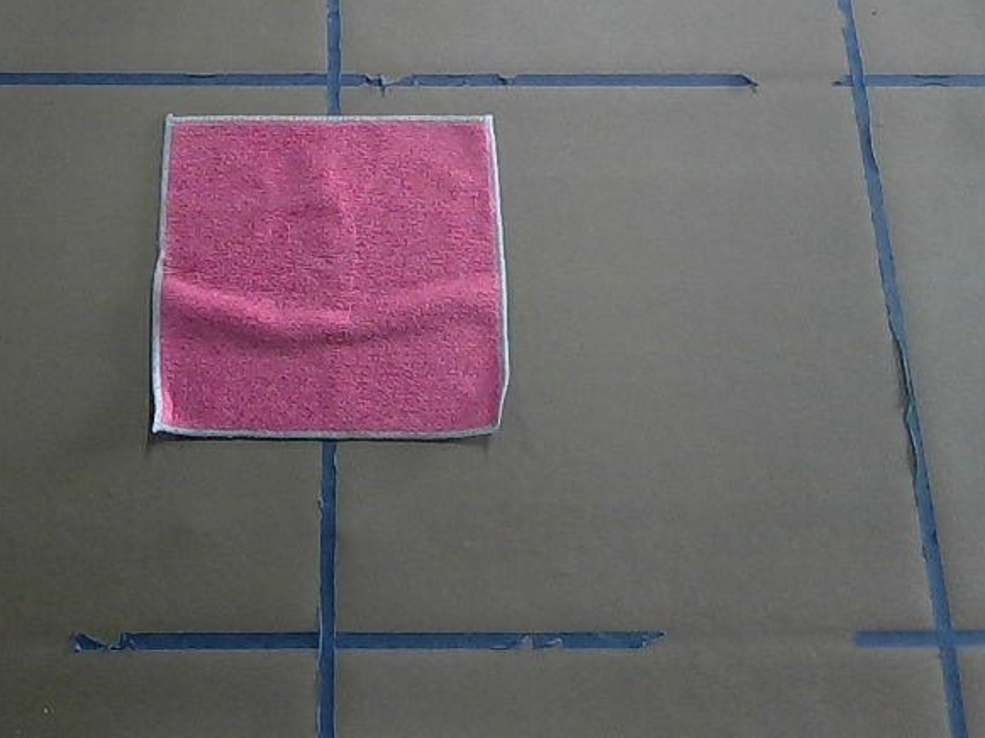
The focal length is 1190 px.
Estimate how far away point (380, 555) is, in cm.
77.2
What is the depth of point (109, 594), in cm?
76.4
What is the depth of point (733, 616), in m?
0.764
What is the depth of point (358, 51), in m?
0.905
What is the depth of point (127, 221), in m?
0.858
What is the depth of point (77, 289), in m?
0.836
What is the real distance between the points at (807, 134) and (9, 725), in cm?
68.7
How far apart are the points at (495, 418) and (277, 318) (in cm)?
16.4
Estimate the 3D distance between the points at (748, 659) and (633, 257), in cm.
27.6
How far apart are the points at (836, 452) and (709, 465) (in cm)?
8.7
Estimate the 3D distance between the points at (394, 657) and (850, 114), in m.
0.516
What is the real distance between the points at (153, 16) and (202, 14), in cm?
3.8
